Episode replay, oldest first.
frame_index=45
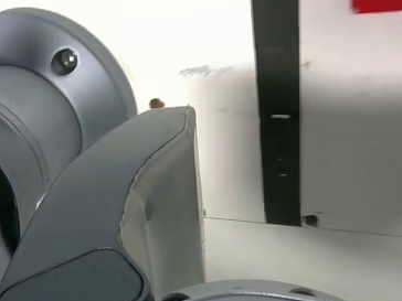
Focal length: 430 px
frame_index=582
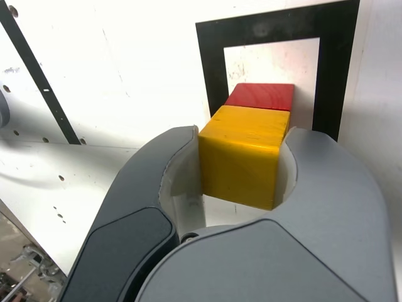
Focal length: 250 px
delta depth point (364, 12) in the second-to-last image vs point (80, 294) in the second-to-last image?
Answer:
Point (364, 12) in the second-to-last image sits 107 millimetres further back.
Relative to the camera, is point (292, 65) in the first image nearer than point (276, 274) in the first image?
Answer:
Yes
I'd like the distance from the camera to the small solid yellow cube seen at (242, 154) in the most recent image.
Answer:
The small solid yellow cube seen at (242, 154) in the most recent image sits about 111 millimetres away.
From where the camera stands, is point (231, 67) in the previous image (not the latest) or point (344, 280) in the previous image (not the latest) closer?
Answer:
Point (231, 67) in the previous image (not the latest) is in front.
